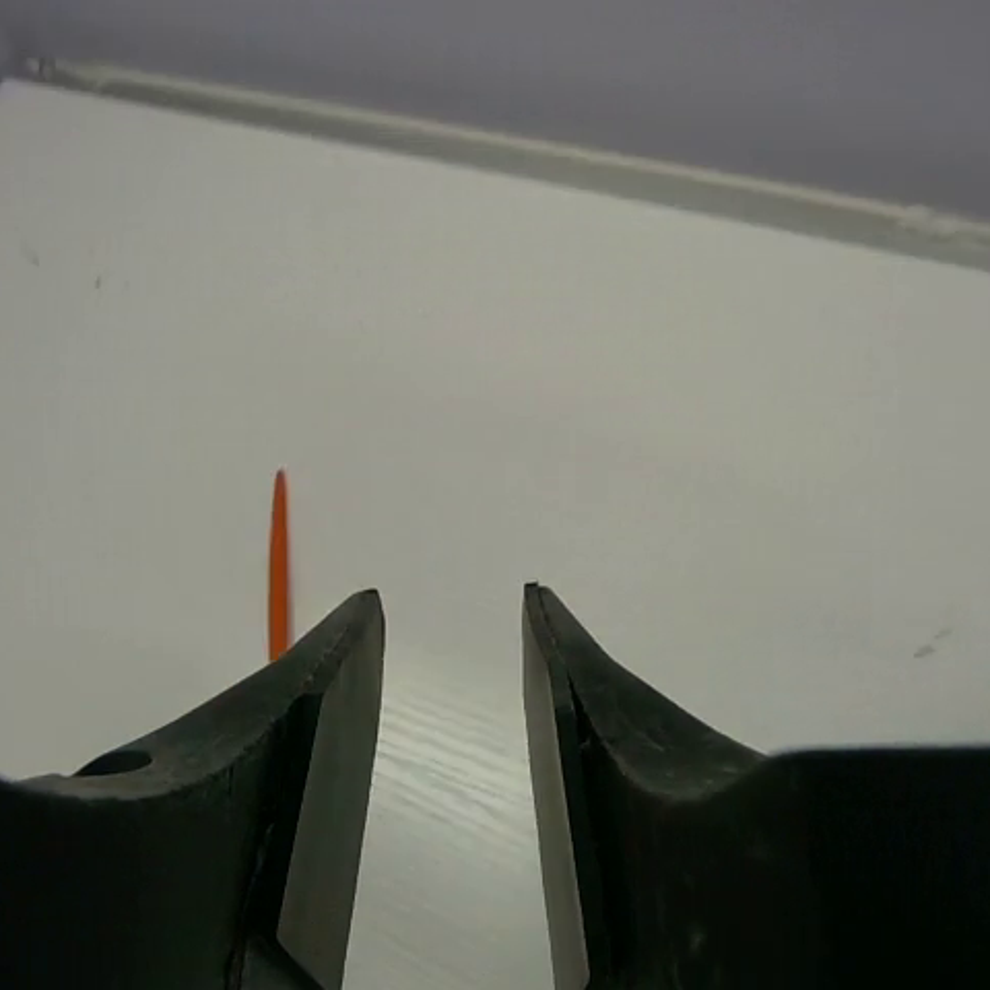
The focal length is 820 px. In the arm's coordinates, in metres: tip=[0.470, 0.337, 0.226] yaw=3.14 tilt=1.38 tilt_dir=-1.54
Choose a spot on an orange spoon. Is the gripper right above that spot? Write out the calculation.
Orange spoon: pixel (281, 607)
Where the gripper would land: (548, 785)
Error right in the picture ≈ -0.115 m
Error up in the picture ≈ 0.080 m
Picture right, in the arm's axes = (cos(yaw), sin(yaw)) = (cos(3.14), sin(3.14)) = (-1.000, 0.002)
Picture up, in the arm's axes = (-sin(yaw), cos(yaw)) = (-0.002, -1.000)
Move = error right · picture right + error up · picture up = -0.115 · (-1.000, 0.002) + 0.080 · (-0.002, -1.000) = (0.115, -0.080) m
New position = tip + move = (0.470, 0.337) + (0.115, -0.080) = (0.585, 0.257) m
Length of the move = √(0.115² + (-0.080)²) = 0.140 m
Lined up (within 0.02 m)? 0.140 ≥ 0.02, so no
